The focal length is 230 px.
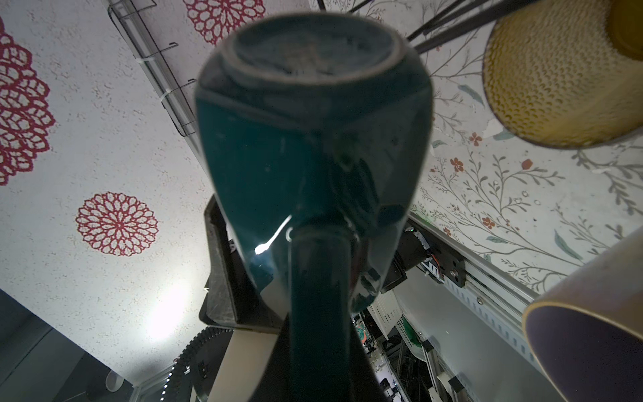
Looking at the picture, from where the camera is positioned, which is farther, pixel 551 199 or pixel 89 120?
pixel 89 120

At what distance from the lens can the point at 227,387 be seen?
10.2 centimetres

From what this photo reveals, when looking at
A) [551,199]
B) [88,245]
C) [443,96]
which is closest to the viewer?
[551,199]

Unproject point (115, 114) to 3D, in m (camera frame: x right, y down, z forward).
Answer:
(-0.461, -0.174, 0.508)

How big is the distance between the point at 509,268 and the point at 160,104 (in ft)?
2.362

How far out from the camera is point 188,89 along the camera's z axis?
51.5 centimetres

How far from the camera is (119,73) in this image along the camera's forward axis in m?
0.488

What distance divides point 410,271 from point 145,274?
75.5 cm

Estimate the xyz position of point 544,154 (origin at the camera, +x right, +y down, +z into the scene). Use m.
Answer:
(0.194, -0.034, 0.193)

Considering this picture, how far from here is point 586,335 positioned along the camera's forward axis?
0.132m

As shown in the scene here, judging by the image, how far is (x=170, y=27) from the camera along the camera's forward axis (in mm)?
476

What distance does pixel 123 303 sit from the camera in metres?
0.654

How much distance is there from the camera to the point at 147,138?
0.541 meters

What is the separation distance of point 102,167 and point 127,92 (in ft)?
0.586

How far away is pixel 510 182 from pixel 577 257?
0.080 meters

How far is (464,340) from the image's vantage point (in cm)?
49.6

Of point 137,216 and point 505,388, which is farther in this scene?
point 137,216

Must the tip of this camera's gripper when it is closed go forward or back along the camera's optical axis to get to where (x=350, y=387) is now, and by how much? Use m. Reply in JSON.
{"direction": "back", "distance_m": 0.036}

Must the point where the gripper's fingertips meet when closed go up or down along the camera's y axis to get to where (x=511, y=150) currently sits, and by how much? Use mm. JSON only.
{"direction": "up", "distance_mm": 92}

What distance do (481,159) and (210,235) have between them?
0.282m

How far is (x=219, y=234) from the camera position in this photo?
11.7 cm

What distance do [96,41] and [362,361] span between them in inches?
27.68

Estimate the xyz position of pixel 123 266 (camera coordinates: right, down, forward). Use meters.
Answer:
(-0.540, 0.180, 0.621)

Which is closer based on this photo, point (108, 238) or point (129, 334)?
point (108, 238)

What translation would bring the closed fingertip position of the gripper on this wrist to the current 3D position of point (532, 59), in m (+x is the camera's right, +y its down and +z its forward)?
(0.124, -0.125, 0.036)

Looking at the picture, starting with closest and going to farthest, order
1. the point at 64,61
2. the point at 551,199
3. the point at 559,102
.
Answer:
the point at 559,102
the point at 551,199
the point at 64,61

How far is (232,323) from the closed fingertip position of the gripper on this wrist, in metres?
0.064
